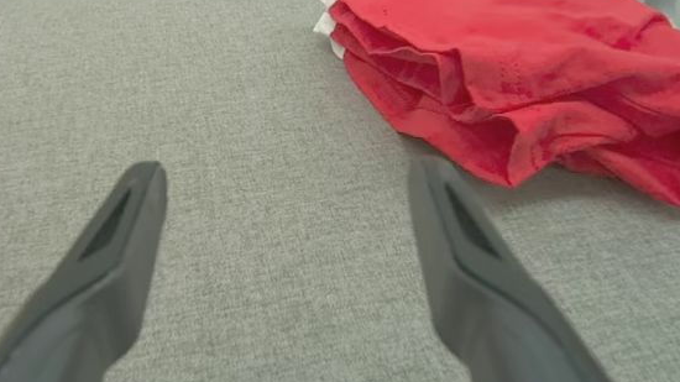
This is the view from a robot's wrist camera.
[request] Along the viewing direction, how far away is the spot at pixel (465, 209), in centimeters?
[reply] Around 9.5 cm.
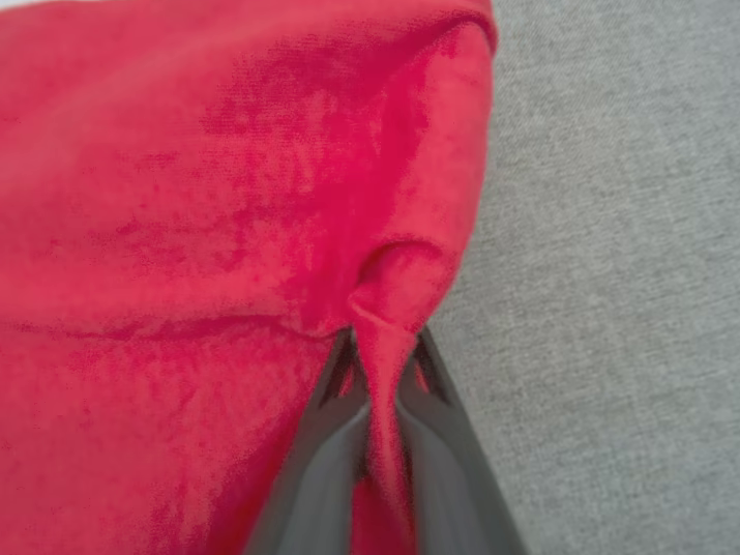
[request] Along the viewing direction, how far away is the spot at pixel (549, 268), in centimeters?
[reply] Around 13.1 cm.
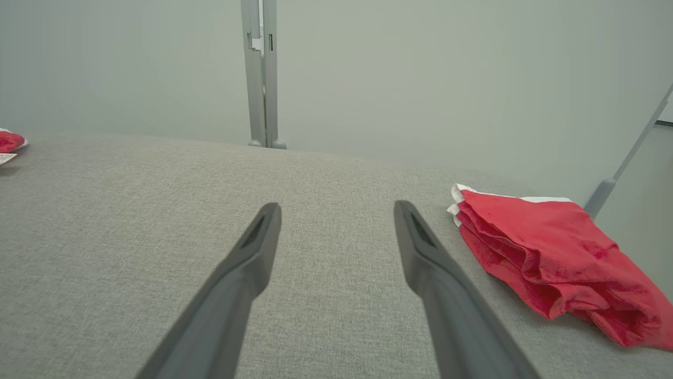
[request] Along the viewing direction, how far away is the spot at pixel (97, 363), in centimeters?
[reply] Around 16.2 cm.
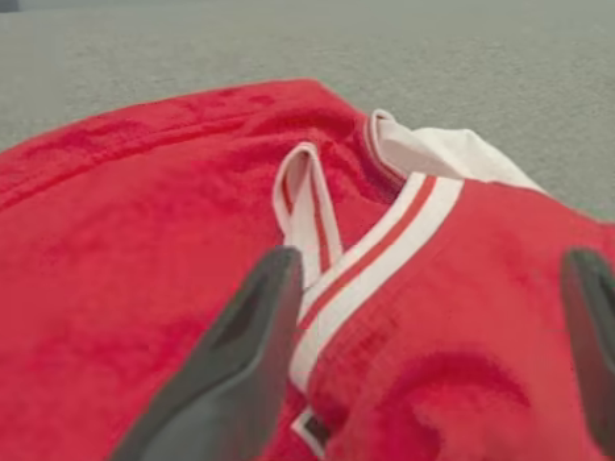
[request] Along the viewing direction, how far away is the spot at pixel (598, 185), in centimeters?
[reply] Around 29.7 cm.
